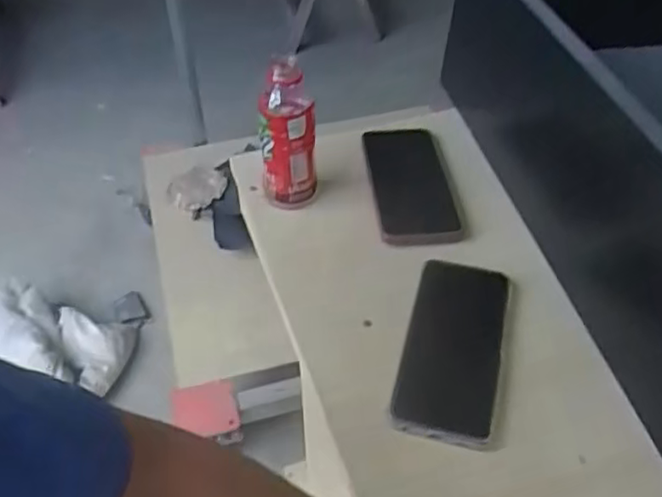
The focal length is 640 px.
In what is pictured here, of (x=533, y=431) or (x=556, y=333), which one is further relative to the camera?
(x=556, y=333)

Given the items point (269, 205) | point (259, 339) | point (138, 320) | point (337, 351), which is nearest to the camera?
point (337, 351)

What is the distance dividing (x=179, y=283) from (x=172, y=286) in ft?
0.07

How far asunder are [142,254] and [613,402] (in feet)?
4.31

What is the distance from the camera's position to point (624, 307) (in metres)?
0.70

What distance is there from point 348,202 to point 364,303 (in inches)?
5.31

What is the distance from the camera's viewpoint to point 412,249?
0.58 metres

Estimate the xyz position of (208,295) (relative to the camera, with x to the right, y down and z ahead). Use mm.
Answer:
(-285, 110, 1482)

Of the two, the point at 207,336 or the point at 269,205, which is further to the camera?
the point at 207,336

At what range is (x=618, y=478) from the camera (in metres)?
0.45

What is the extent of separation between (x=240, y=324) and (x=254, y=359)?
3.55 inches

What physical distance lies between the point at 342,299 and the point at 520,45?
0.56 m

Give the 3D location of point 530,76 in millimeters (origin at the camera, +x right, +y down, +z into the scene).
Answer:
(305, -264, 977)

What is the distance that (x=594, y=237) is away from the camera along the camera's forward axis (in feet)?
2.30

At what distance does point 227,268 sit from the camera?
141.4 centimetres

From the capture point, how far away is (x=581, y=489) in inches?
17.31

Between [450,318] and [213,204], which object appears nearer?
[450,318]

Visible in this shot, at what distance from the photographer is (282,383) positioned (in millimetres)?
1241

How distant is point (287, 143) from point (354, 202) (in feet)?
0.33

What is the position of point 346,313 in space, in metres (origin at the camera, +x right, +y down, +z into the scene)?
(0.013, 0.055, 0.536)

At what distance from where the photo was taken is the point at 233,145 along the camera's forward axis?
1744 mm

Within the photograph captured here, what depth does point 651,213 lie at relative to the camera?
650 mm

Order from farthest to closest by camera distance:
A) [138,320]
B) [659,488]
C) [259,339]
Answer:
[138,320], [259,339], [659,488]
